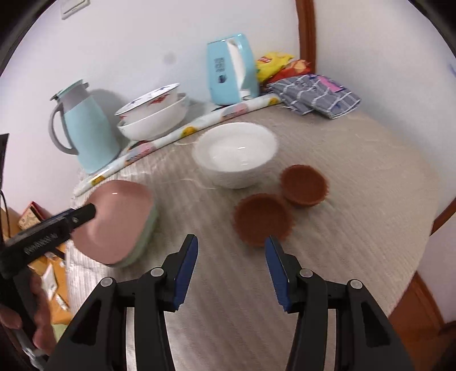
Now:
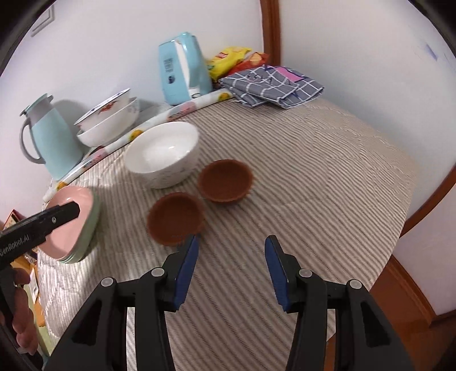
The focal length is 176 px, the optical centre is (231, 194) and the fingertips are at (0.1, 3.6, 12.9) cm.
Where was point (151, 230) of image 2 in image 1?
[240, 231]
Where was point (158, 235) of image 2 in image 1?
[247, 236]
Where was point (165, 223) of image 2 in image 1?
[251, 225]
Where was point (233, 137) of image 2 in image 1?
[293, 143]
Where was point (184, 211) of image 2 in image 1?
[270, 213]
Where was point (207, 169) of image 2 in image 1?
[287, 172]
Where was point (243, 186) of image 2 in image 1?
[320, 191]
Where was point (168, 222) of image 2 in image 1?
[254, 223]
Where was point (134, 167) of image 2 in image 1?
[208, 164]
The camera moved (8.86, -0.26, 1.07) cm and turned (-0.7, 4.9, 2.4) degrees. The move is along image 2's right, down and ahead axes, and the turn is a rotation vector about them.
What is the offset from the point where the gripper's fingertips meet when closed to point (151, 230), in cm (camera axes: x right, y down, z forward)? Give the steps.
Same point in image 1: (240, 231)
Lens distortion: too large to triangulate
Estimated depth ≈ 18.7 cm
Right of the camera ≈ -9.3 cm
Down from the camera ≈ 4.2 cm
From the fingertips = (right, down, depth) − fingertips = (-9.3, 4.2, 18.7) − (0.1, 3.6, 12.9) = (-9.4, 0.6, 5.8) cm
Is that point where the fingertips would close? no
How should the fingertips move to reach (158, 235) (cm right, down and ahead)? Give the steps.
Same point in image 1: (247, 236)
Lens distortion: too large to triangulate
Estimated depth ≈ 18.8 cm
Right of the camera ≈ -8.4 cm
Down from the camera ≈ 4.8 cm
From the fingertips = (right, down, depth) − fingertips = (-8.4, 4.8, 18.8) − (0.1, 3.6, 12.9) = (-8.5, 1.2, 5.9) cm
Is that point where the fingertips would close? no
